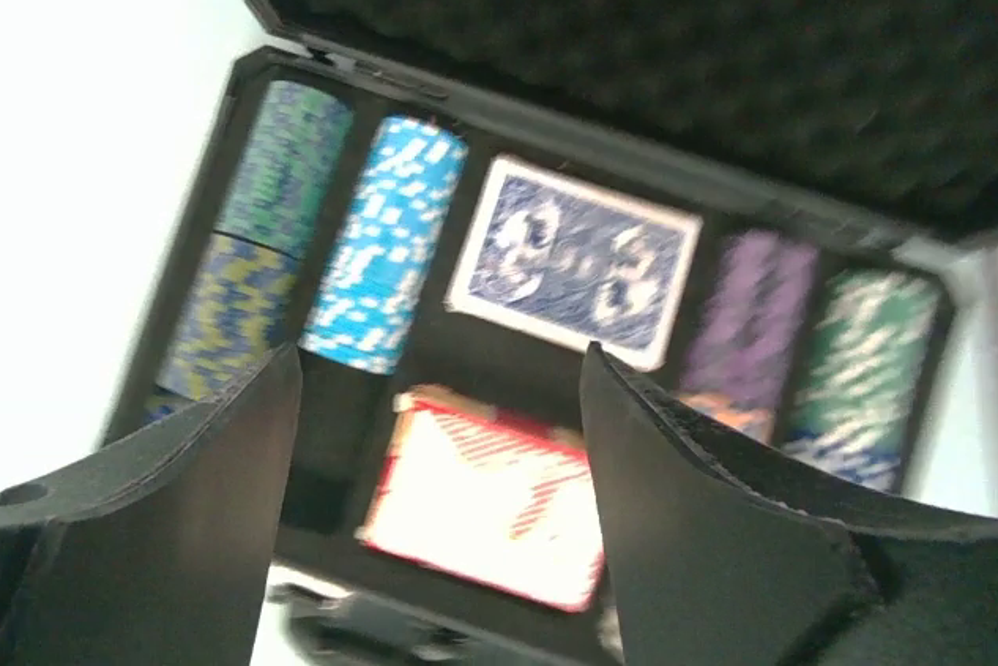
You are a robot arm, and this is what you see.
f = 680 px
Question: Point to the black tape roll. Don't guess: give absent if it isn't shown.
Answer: absent

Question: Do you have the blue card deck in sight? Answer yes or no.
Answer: yes

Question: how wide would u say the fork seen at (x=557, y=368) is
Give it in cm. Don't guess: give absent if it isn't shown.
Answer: absent

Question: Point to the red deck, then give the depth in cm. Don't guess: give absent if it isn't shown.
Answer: (x=489, y=496), 27.3 centimeters

